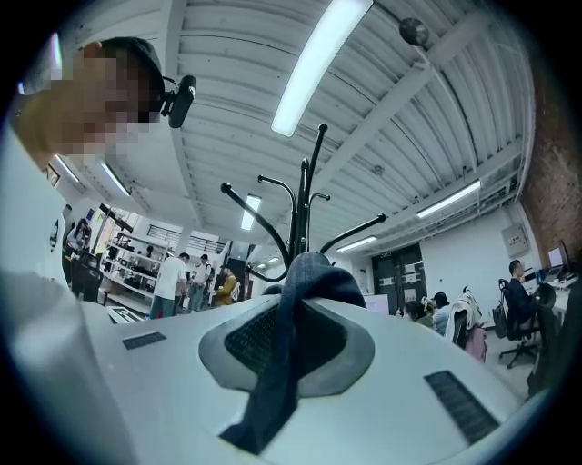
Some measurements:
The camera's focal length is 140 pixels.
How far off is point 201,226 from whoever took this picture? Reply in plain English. Point 201,226 is at a depth of 11.9 ft.
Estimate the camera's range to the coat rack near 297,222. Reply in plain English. The coat rack near 297,222 sits 1.0 ft from the camera.
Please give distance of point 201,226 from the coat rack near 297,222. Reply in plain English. Taking depth into account, point 201,226 and the coat rack near 297,222 are 14.0 ft apart.
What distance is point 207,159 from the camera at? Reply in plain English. In camera coordinates, point 207,159 has a depth of 5.7 ft.
